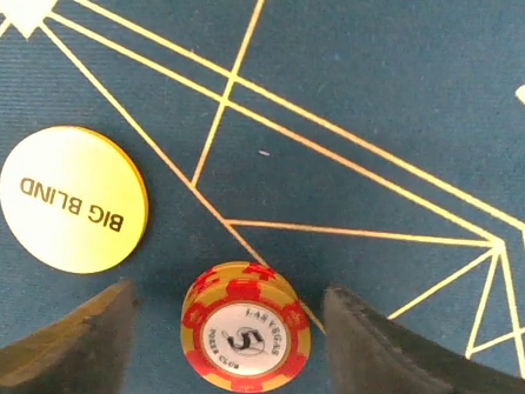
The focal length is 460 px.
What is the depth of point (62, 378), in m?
0.088
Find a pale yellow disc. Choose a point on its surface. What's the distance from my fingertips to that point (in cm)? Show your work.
Where the fingertips would meet: pixel (226, 294), depth ≈ 14.9 cm
Pale yellow disc: pixel (72, 189), depth ≈ 14.4 cm
Ahead = object depth - fingertip depth = 14.4 - 14.9 = -0.5 cm
Right of the fingertips ≈ -4.8 cm
Down from the fingertips ≈ -3.3 cm
Total distance = sqrt(ahead^2 + right^2 + down^2) = sqrt((-0.5)^2 + (-4.8)^2 + (-3.3)^2) = 5.8 cm
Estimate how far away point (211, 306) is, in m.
0.139
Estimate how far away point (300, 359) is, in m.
0.145
